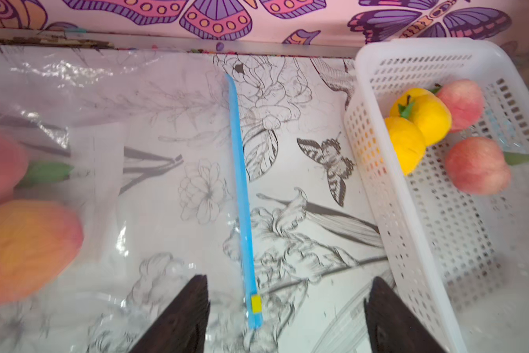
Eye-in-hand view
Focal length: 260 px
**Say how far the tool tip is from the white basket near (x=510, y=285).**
Estimated at 434 millimeters.

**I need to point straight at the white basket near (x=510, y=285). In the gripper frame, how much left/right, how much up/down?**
You'd move 309 millimeters right and 245 millimeters down.

